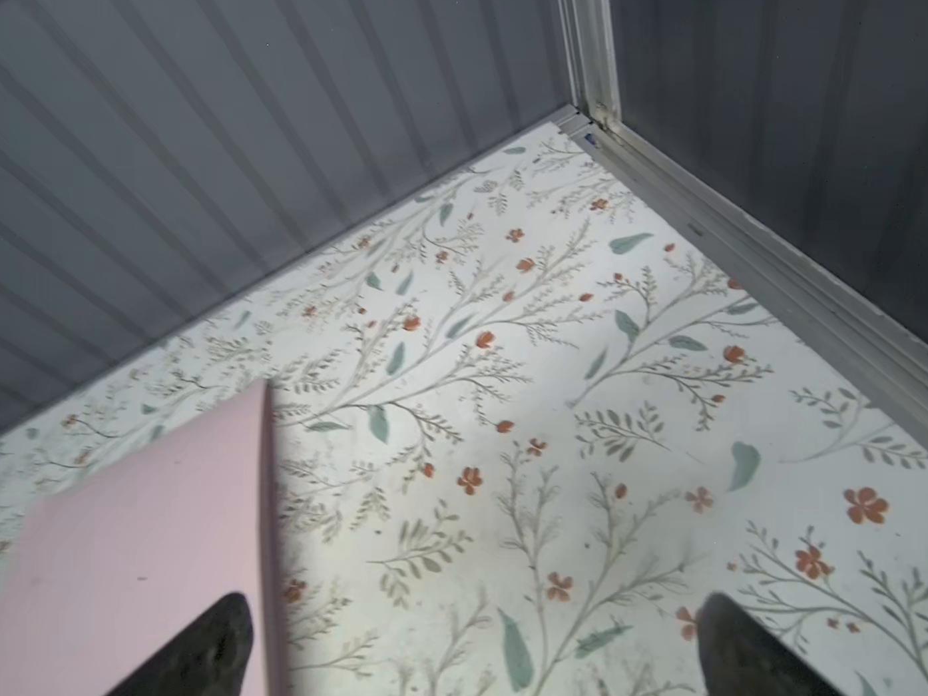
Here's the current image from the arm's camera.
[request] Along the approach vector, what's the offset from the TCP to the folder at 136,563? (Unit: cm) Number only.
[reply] 18.1
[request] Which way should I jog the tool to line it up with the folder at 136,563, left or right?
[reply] left
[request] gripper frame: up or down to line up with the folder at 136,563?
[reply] down
